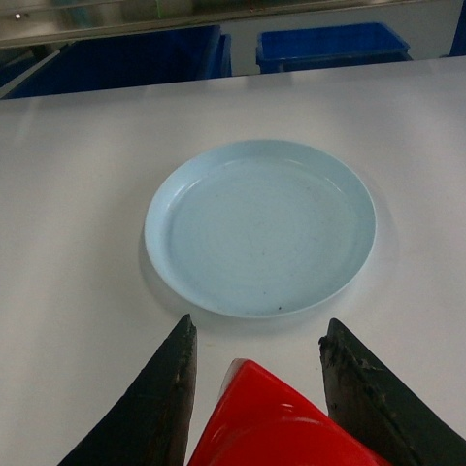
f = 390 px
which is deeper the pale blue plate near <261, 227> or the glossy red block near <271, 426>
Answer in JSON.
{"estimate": "pale blue plate"}

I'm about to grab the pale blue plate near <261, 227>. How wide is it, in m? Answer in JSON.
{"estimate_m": 0.186}

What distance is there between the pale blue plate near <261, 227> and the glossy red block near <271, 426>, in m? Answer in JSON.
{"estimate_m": 0.271}

